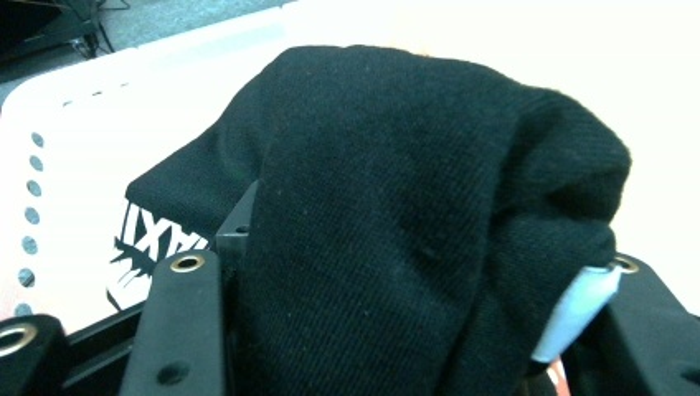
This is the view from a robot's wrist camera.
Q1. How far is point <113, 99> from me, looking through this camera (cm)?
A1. ~19.7 centimeters

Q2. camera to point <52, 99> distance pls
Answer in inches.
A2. ~7.3 inches

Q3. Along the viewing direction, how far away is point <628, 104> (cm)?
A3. ~25.5 centimeters

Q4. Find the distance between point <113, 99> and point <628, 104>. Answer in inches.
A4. ~13.3 inches

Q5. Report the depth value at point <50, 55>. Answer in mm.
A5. ~1262 millimeters

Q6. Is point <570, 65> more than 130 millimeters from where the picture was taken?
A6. Yes

